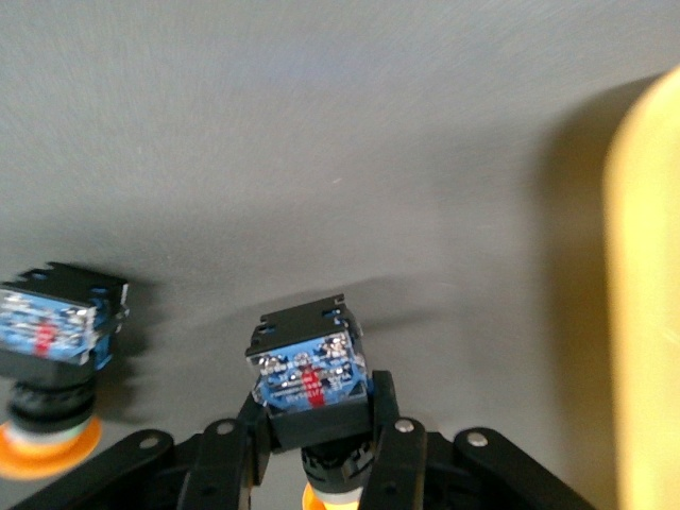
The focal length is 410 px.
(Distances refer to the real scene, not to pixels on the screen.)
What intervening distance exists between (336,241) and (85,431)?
132 mm

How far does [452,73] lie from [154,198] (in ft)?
0.405

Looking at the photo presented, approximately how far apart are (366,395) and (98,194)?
12.6 cm

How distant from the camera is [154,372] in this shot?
0.185 meters

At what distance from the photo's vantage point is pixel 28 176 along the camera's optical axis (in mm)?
155

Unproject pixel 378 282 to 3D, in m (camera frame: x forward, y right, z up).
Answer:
(0.177, 0.015, -0.011)

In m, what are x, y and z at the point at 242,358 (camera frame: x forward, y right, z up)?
(0.185, -0.045, -0.046)

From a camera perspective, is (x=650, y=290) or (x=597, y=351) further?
(x=597, y=351)

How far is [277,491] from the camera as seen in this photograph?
0.211 metres

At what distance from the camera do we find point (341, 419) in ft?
0.436

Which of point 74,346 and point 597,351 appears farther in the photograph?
point 597,351

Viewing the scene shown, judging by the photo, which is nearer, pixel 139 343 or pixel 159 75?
pixel 159 75

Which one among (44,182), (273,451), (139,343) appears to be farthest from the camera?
(139,343)

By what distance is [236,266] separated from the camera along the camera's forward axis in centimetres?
17.1

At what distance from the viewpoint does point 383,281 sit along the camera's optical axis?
0.582ft

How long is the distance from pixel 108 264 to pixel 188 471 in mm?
103

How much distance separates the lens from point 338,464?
0.138m

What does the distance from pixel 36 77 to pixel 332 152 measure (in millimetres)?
108

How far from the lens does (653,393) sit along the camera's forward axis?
0.552 ft

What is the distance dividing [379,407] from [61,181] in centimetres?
14.5

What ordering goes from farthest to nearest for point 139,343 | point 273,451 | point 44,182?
1. point 139,343
2. point 44,182
3. point 273,451

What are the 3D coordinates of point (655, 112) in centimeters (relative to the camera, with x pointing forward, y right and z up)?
(13.0, 9.9, 4.6)

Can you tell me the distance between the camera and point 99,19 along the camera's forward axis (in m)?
0.140
